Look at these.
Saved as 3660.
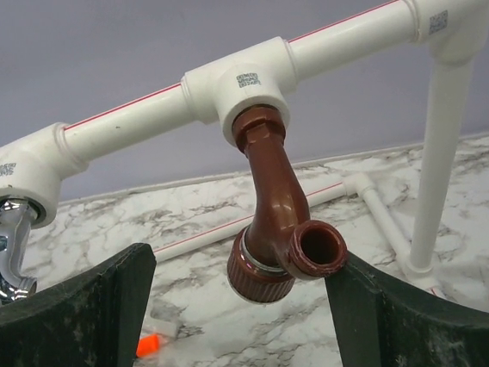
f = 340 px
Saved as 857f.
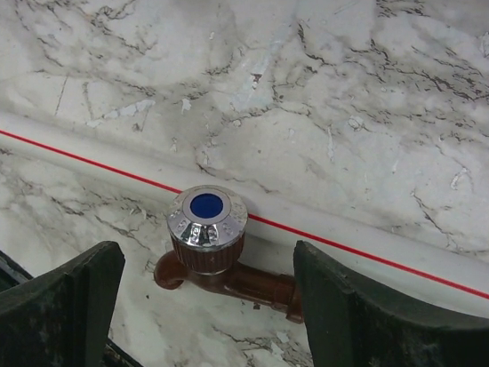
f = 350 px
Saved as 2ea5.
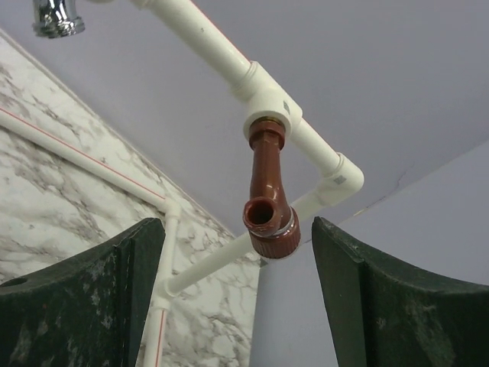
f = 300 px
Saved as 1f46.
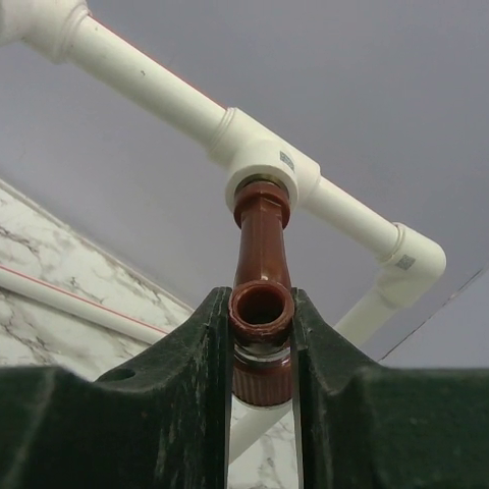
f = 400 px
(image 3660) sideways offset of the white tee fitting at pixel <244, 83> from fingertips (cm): right: 0.4
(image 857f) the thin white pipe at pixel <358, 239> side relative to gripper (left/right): right
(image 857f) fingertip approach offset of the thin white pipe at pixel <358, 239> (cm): 1.9
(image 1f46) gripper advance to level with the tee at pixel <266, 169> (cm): 7.7
